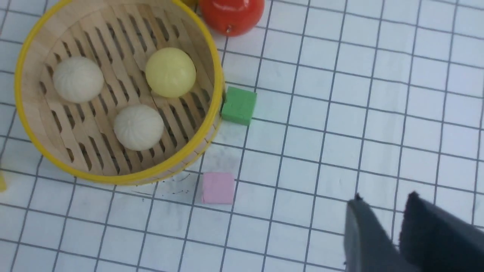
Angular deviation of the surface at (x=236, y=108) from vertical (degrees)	89
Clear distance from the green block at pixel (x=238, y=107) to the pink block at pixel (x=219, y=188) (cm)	6.1
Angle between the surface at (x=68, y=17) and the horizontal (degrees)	78
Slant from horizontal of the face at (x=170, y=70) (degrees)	16
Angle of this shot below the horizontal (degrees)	80
